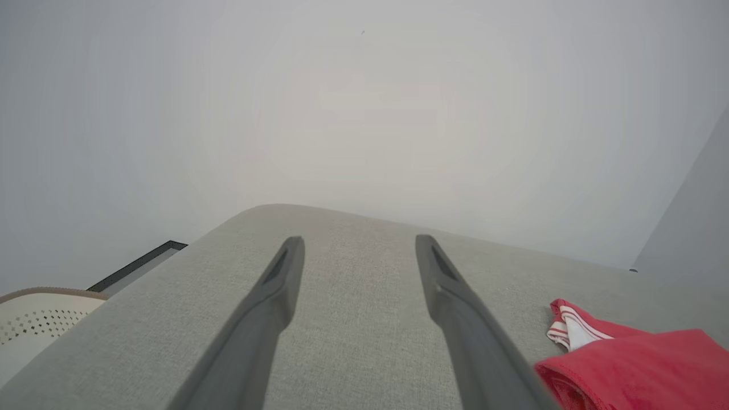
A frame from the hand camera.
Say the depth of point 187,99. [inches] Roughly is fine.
About 29 in
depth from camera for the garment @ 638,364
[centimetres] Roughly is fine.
About 22 cm
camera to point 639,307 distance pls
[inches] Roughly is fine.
About 14 in
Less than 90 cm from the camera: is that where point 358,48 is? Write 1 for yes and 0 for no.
1
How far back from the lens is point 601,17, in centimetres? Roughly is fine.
About 51 cm
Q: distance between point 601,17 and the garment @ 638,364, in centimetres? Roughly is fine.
About 64 cm
